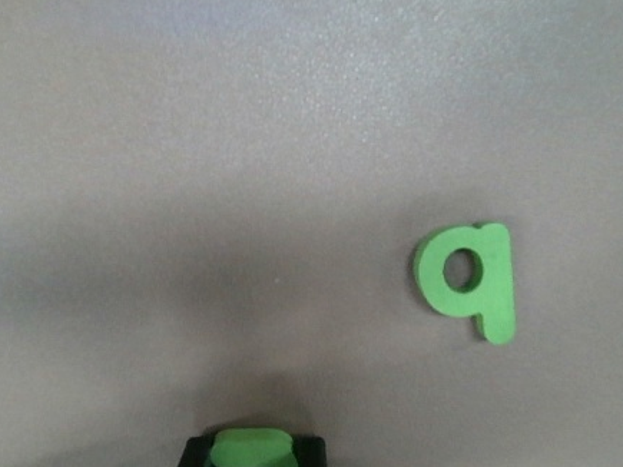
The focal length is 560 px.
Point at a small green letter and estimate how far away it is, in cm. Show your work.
Pixel: (487, 298)
Edge pixels: (419, 288), (511, 282)
Apparent span = sqrt((511 - 419)^2 + (288 - 282)^2) = 92 px
Real span ≈ 2.4 cm
Distance from the camera = focal length * real span / apparent span = 560 * 2.4 / 92 = 14.6 cm
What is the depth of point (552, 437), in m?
0.159
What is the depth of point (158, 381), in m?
0.155
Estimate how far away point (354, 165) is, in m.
0.144
